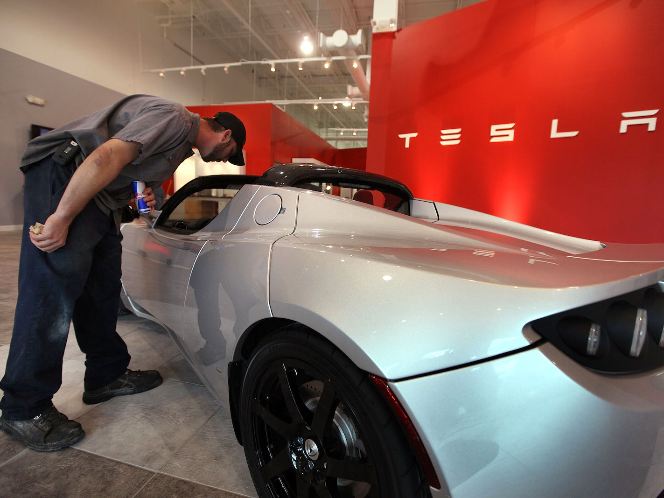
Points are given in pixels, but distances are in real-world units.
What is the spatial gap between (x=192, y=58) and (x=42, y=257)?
1424cm

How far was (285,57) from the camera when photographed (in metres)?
13.5

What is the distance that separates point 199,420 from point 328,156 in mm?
14719

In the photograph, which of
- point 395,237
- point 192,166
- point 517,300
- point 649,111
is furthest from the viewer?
point 192,166

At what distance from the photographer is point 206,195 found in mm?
8881

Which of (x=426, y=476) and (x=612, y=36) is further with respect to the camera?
(x=612, y=36)

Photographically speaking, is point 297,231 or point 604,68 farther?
point 604,68

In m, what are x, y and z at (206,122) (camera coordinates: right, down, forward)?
(-0.60, -0.60, 1.66)

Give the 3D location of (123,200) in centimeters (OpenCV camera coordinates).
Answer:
(-97, -23, 164)

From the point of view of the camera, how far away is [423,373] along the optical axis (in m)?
0.65

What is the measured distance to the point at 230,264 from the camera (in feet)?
3.81

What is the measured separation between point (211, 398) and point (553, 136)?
199 inches

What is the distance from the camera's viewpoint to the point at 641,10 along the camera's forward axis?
154 inches

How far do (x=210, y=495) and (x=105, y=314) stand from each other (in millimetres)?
1058

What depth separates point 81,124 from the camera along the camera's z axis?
146cm

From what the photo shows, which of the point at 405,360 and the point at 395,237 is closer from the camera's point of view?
the point at 405,360

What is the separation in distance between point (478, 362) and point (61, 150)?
1.65 meters

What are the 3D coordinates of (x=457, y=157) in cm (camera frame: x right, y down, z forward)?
(196, -143, 537)

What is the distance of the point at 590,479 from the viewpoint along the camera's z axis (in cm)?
56

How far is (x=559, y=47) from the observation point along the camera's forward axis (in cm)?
442

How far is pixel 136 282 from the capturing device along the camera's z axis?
2.12m

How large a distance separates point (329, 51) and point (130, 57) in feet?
21.7

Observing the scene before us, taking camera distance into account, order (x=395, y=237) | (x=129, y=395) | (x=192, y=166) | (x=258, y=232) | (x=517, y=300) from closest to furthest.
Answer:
(x=517, y=300), (x=395, y=237), (x=258, y=232), (x=129, y=395), (x=192, y=166)
